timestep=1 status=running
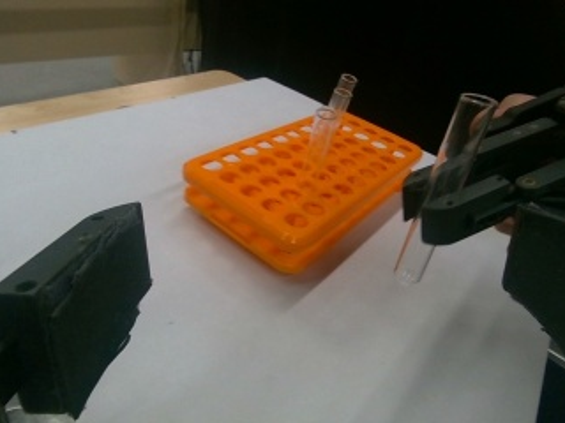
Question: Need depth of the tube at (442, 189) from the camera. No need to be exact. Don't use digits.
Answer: Seventeen centimetres.

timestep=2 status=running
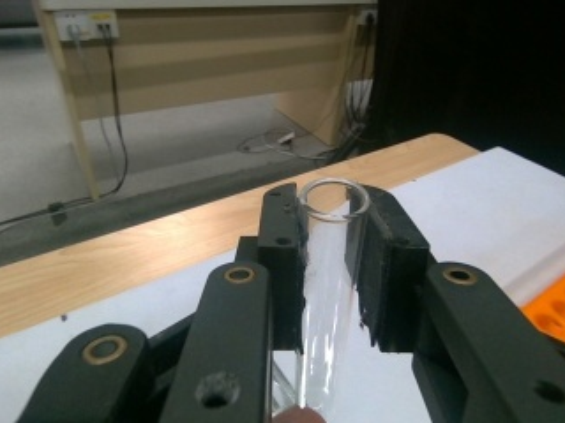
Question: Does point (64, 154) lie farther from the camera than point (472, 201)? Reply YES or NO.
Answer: YES.

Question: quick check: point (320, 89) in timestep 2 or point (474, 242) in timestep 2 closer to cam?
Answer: Point (474, 242) in timestep 2.

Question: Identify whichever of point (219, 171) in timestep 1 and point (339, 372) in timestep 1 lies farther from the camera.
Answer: Point (219, 171) in timestep 1.

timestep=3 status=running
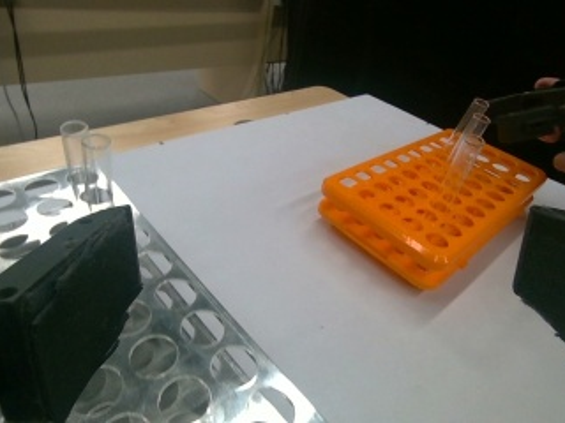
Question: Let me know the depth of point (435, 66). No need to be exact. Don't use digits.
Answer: One hundred eighteen centimetres.

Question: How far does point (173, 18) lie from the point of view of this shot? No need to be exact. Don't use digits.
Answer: One hundred fifty-two centimetres.

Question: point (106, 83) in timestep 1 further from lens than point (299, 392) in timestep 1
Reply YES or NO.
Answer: YES.

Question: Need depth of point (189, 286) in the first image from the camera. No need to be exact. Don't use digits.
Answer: Twenty-seven centimetres.

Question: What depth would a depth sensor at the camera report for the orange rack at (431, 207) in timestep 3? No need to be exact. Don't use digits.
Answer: Thirty-two centimetres.

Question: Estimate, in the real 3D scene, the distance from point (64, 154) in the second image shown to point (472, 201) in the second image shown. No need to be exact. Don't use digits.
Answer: One hundred eighty-seven centimetres.

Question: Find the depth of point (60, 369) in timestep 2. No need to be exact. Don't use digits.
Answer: Five centimetres.

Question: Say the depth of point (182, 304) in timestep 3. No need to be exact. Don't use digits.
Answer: Eighteen centimetres.

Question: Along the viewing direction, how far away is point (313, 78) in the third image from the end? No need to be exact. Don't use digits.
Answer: One hundred thirty-three centimetres.

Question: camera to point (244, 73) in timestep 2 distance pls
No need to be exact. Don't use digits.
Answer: One hundred fifty-five centimetres.

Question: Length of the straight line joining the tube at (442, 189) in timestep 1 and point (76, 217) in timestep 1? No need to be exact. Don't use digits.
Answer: Twenty-seven centimetres.

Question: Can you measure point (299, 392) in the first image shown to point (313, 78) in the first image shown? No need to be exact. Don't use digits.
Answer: One hundred twenty-five centimetres.

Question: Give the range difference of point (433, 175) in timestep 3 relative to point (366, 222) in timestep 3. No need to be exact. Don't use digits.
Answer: Six centimetres.

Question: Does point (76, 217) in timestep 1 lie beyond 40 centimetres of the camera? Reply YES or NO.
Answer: NO.

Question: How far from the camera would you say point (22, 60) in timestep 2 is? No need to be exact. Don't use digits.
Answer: Two hundred ninety centimetres.

